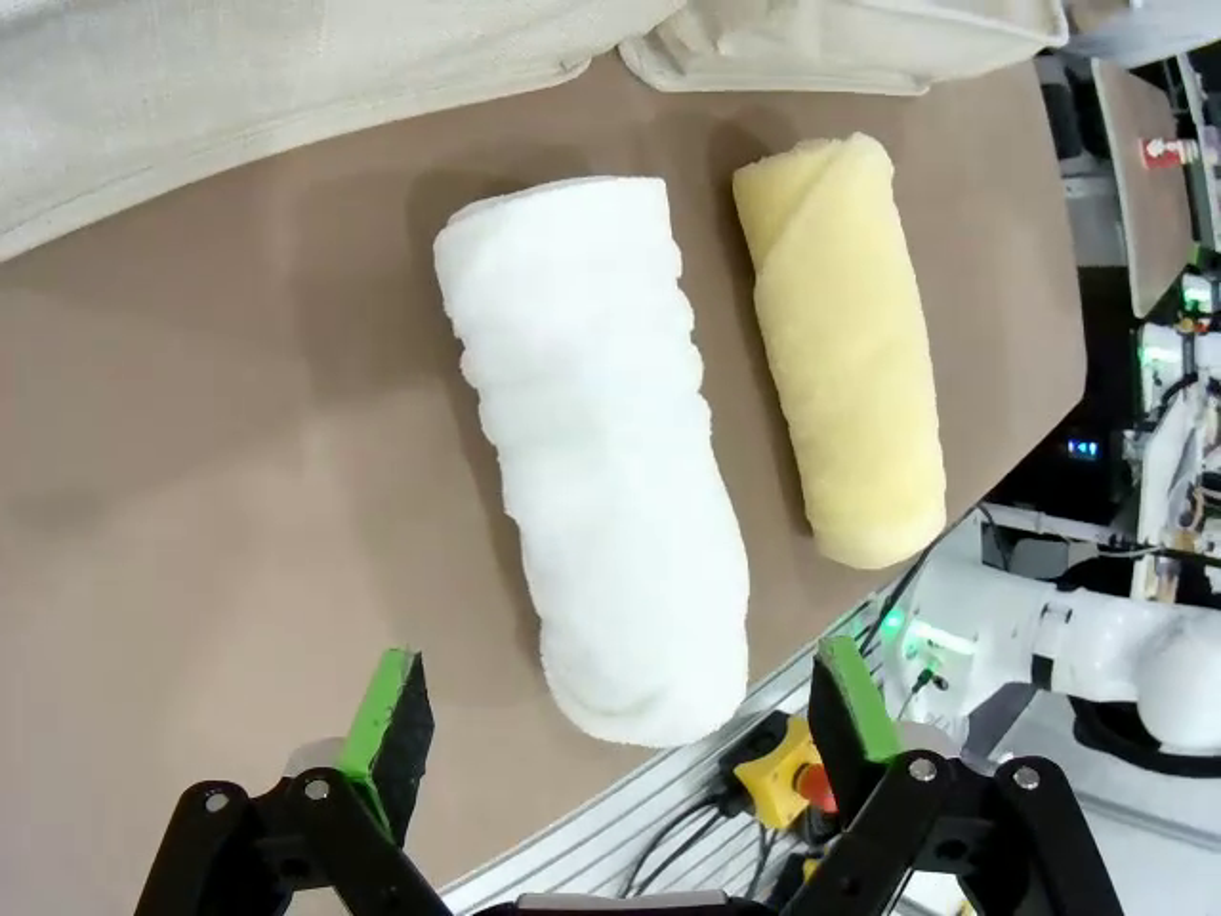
The real width of the white towel @ (x=601, y=497) is roughly 0.075 metres.
For the yellow towel @ (x=840, y=346) versus the white towel @ (x=601, y=497), closer to the camera is the white towel.
